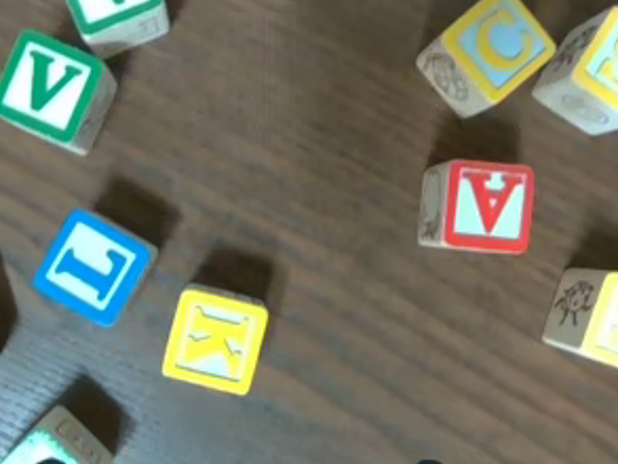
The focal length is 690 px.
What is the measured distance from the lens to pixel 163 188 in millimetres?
253

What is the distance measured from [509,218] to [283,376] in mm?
98

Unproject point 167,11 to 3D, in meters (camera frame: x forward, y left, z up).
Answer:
(0.253, 0.053, 0.082)

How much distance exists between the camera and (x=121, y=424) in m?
0.25

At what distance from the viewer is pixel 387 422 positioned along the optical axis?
26.3 centimetres

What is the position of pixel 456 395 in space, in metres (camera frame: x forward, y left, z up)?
(0.266, -0.055, -0.062)

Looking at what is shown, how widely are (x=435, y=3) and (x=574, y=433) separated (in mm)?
172

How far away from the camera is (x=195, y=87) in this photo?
255mm

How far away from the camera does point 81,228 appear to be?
21.9cm

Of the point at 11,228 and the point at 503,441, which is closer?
the point at 11,228

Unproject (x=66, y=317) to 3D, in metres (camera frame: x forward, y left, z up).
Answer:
(0.247, 0.091, -0.032)

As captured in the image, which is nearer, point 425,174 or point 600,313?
point 600,313

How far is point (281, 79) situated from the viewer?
0.26 m

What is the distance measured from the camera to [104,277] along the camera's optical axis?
22.0cm

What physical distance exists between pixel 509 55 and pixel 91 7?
139 millimetres

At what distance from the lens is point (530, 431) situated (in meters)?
0.27

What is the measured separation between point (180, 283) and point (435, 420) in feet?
0.36

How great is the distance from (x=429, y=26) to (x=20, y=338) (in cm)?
19.3

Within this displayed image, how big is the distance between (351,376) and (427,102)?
107 mm

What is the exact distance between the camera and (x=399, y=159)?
0.867 ft
